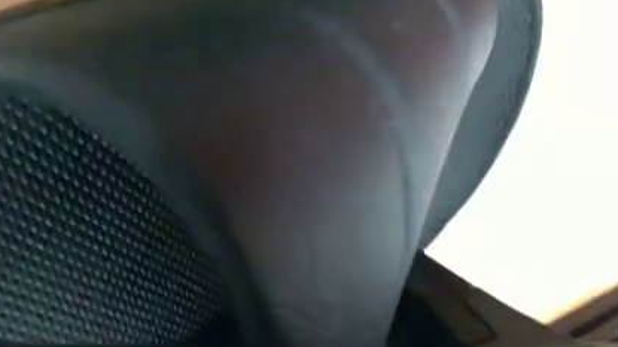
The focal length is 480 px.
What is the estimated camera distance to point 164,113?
64 millimetres

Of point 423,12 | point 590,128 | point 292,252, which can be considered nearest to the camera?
point 292,252

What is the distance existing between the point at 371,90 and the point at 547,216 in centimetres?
14.6

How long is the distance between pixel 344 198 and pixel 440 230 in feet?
0.342

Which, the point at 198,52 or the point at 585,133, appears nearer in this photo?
the point at 198,52

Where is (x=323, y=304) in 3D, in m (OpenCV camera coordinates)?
(0.002, 0.018, 0.067)

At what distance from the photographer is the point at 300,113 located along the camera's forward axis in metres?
0.074

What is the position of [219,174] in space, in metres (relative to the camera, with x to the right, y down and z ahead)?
(-0.012, 0.000, 0.063)

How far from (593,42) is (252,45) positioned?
0.141m

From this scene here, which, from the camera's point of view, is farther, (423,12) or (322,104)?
(423,12)

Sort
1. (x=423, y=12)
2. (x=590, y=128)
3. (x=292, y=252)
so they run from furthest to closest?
(x=590, y=128)
(x=423, y=12)
(x=292, y=252)

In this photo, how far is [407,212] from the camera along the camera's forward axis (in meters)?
0.086

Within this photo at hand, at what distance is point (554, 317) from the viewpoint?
0.239 metres

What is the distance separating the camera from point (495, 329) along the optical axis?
62 millimetres

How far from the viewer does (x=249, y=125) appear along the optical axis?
0.069 meters

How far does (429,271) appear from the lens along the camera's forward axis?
0.080 m

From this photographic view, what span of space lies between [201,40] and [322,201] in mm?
32

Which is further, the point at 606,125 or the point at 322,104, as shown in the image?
the point at 606,125

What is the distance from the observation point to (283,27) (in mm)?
82

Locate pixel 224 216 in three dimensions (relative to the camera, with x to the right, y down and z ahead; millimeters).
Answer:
(-11, 5, 61)

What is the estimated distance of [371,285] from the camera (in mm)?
75

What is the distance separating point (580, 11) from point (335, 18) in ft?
0.364
